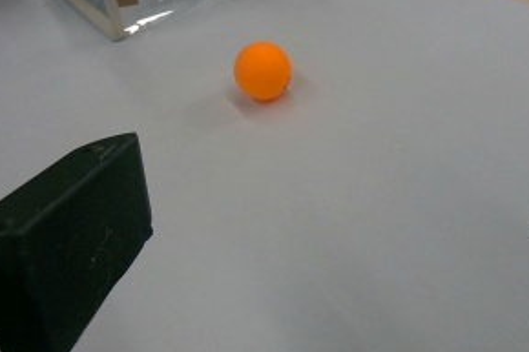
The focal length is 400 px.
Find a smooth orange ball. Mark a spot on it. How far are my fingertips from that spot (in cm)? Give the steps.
Where the fingertips would meet: at (345, 183), depth ≈ 11.2 cm
Smooth orange ball: at (263, 66), depth ≈ 26.5 cm
Forward = object depth − fingertip depth = 26.5 − 11.2 = 15.3 cm
Right of the fingertips ≈ -4.3 cm
Down from the fingertips ≈ -6.7 cm
Straight-line distance = √(forward² + right² + down²) = √(15.3² + (-4.3)² + (-6.7)²) = 17.2 cm
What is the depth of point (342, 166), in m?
0.240
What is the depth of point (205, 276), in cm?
19.3
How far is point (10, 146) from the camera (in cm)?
26.0
